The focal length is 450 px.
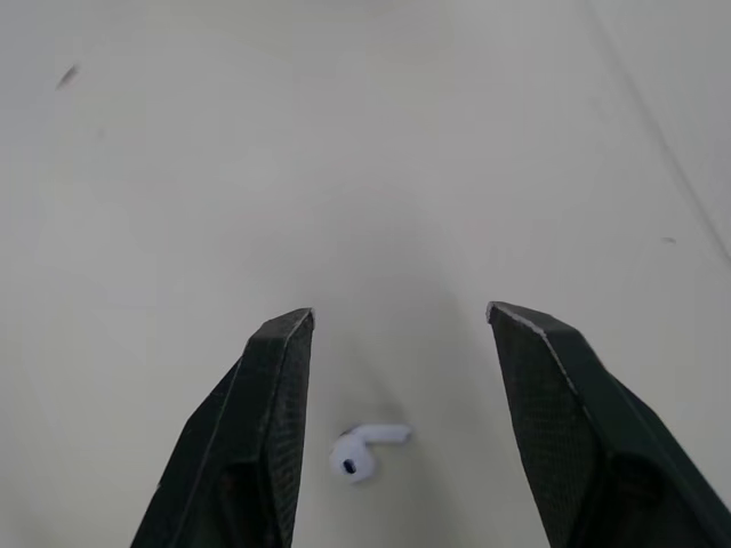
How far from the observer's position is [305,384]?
9.3 cm

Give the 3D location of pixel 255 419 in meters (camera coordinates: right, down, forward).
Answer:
(-0.016, 0.020, 0.063)

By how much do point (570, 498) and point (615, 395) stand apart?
17 millimetres

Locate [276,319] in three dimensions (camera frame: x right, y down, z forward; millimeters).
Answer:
(-19, 9, 94)

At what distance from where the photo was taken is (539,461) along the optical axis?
2.93 inches

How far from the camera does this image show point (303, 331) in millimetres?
93

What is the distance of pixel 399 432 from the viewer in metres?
0.145

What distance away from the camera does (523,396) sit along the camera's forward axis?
8.2cm

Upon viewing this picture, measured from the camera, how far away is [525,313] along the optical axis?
9.1cm

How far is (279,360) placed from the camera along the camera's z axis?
2.85 inches

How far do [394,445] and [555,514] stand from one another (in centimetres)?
8.0

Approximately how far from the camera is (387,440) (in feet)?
0.475

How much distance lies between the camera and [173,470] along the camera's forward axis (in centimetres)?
6.0

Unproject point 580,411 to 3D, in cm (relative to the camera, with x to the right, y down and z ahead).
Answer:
(3.0, 1.9, 6.2)
